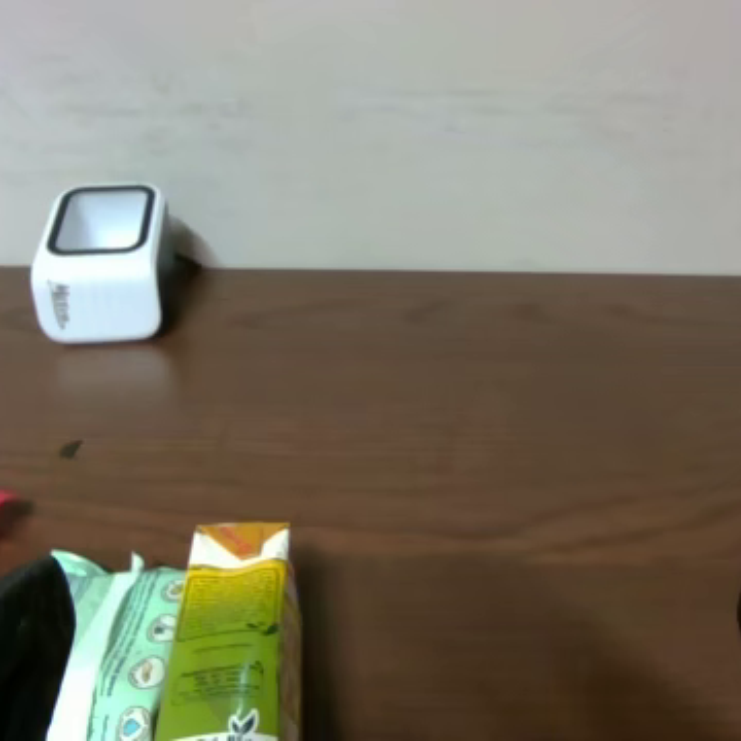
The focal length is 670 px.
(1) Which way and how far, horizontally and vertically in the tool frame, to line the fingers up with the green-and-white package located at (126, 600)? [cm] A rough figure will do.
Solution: The alignment correction needed for the green-and-white package located at (126, 600) in the end effector's frame is 10 cm to the left and 12 cm down.
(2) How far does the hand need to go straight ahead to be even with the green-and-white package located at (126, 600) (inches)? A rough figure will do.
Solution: The axial distance from the jaws to the green-and-white package located at (126, 600) is 5 in.
